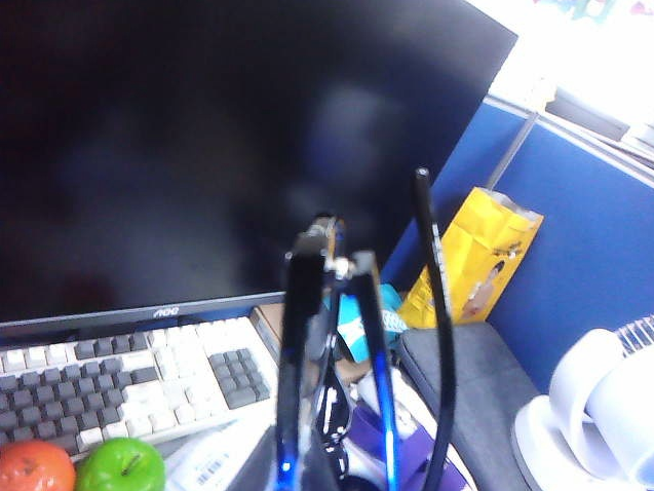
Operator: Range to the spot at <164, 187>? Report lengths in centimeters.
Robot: Roughly 36.1cm from the viewpoint.
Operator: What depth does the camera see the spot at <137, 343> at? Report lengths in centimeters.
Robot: Approximately 56.0cm.
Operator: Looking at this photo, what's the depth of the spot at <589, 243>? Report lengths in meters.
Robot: 0.749m, roughly.
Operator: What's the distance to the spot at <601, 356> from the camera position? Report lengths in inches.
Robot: The depth is 22.8in.
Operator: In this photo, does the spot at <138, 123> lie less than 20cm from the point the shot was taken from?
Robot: no
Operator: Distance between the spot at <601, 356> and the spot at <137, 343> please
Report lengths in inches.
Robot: That's roughly 22.4in.
